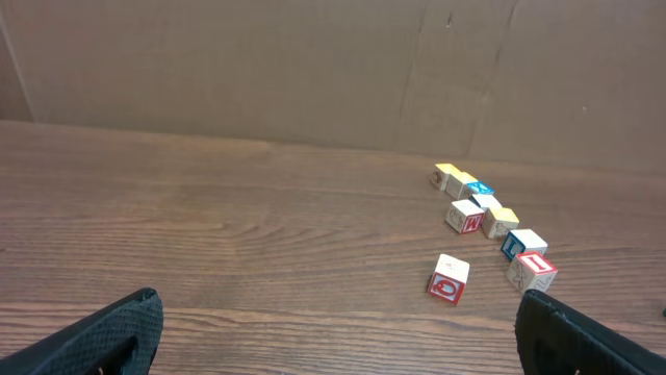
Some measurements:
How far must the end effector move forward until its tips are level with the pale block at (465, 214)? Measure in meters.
That'd be 0.287 meters.
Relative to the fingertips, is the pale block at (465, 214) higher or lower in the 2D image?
The pale block at (465, 214) is higher in the 2D image.
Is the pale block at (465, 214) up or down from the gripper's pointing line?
It's down in the gripper's frame.
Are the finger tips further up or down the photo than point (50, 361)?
In the photo, the finger tips appear further up.
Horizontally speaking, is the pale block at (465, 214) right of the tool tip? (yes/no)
yes
